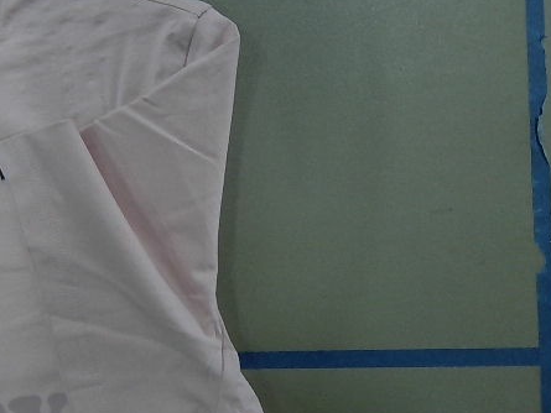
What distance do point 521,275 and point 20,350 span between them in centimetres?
28.5

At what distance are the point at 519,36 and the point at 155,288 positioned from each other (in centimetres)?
24.9

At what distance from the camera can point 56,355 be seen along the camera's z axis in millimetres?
327

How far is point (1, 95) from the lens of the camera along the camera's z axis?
0.333 metres

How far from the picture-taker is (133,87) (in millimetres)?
330

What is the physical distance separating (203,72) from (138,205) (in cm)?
8.6

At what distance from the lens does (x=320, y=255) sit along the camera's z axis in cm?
32.3

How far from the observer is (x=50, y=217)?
1.077 ft

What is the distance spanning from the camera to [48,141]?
330 millimetres

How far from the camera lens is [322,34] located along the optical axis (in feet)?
1.071

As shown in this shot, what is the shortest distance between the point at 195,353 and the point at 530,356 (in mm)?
183

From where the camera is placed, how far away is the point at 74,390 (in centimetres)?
32.6

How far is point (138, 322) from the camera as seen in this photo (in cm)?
32.4

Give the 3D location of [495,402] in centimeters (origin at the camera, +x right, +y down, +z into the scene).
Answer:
(12.0, 10.7, 31.6)

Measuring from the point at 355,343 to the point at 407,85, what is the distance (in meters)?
0.148

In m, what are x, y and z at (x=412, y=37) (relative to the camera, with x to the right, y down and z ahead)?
(0.078, -0.096, 0.324)

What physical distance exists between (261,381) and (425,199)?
0.137 meters

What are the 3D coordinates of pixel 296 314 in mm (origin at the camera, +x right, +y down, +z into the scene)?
(12, 61, 324)
